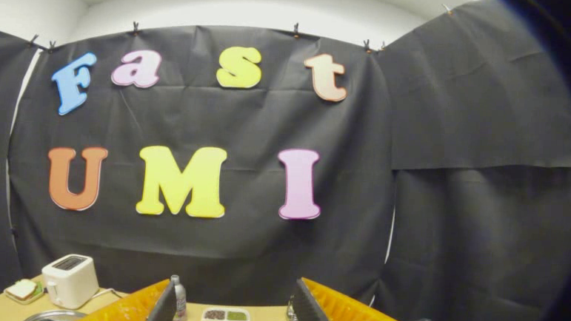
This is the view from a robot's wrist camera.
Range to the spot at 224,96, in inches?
38.9 in
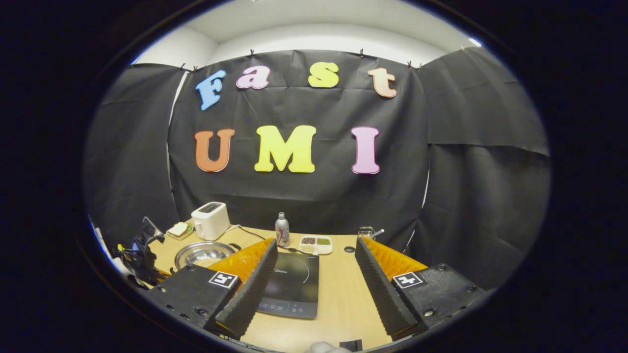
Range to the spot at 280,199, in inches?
35.7 in
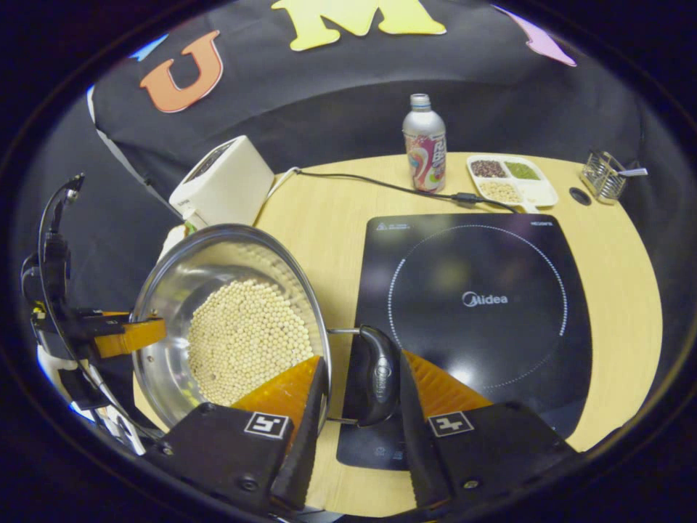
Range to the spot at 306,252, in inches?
14.6 in
